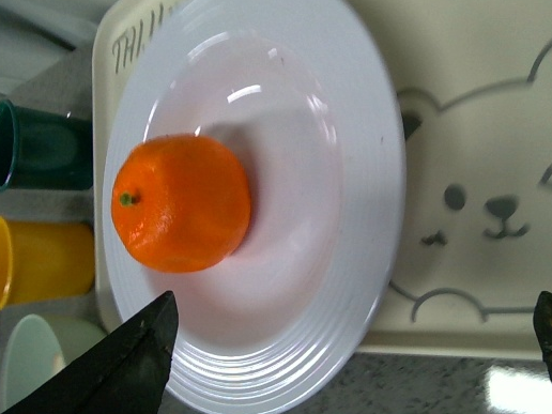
Rotate the picture 90 degrees clockwise: which edge, top or bottom, is the orange seen at (181, 202) now closer to?
top

Could the gripper sweep through the whole left half of the photo and hit the orange seen at (181, 202)?
yes

